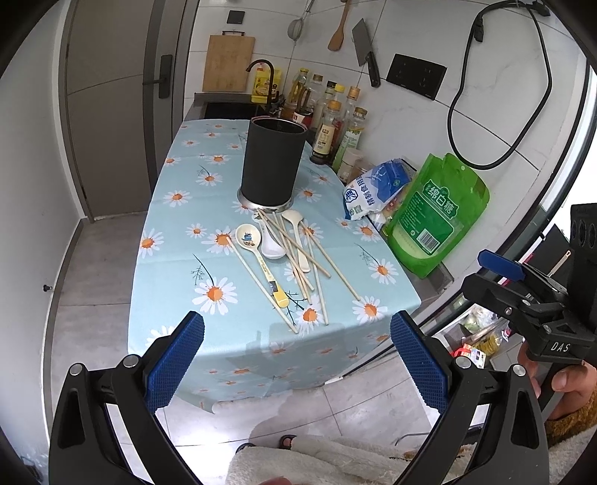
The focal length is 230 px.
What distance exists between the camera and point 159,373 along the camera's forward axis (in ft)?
0.203

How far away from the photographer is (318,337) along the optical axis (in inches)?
11.80

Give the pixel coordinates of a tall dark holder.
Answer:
(272, 160)

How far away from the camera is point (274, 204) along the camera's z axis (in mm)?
445

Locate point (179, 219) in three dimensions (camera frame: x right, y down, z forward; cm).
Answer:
(-22.1, -5.5, 38.0)

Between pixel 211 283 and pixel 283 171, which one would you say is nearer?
pixel 211 283

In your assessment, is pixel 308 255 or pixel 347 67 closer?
pixel 308 255

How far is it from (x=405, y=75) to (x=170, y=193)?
1.985 feet

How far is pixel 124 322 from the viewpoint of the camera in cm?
96.5

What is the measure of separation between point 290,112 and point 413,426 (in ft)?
5.707

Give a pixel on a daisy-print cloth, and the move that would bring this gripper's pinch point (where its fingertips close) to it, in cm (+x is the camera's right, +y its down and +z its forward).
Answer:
(179, 239), offset (-20.1, -5.2, 21.8)

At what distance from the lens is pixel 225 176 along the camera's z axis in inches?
20.00

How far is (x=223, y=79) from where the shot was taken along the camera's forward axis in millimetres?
1000

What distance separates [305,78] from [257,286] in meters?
0.826

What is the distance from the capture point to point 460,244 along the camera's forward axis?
35.9cm

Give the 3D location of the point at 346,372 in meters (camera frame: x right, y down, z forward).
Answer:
(0.212, 0.565, 0.942)

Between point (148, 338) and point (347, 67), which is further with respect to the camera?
point (347, 67)

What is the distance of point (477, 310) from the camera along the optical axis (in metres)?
1.411

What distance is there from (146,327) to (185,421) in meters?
0.914
